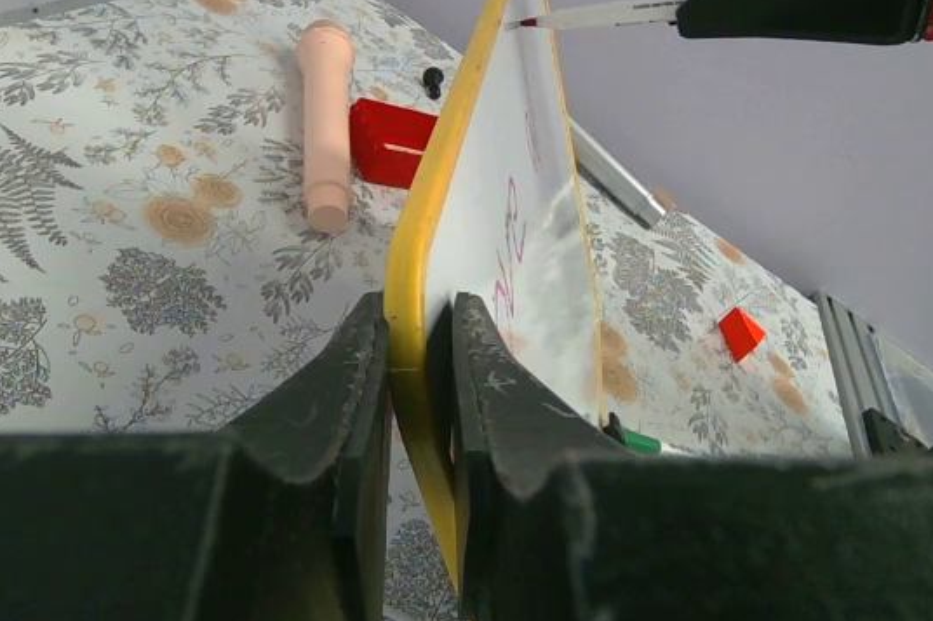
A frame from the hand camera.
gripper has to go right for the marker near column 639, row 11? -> Yes
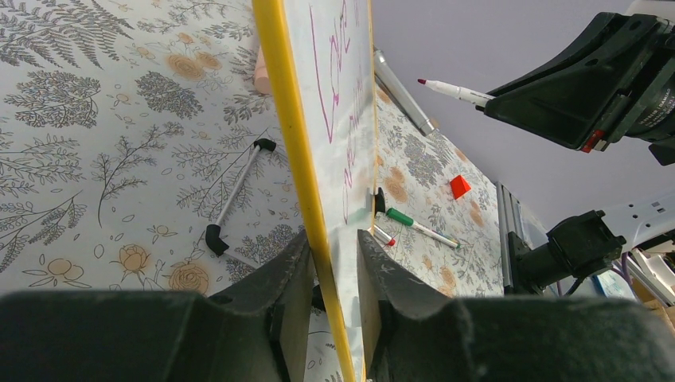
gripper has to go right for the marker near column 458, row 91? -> Yes
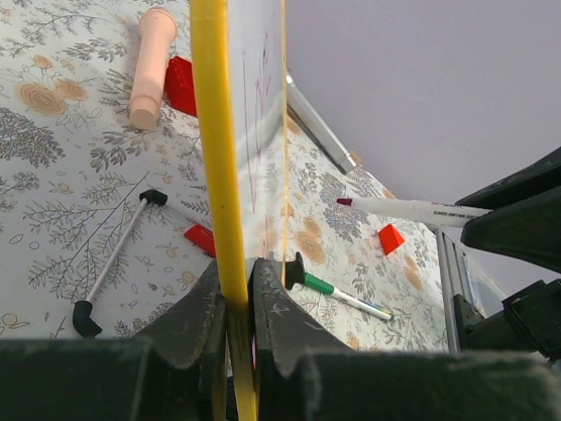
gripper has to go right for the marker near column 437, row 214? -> Yes
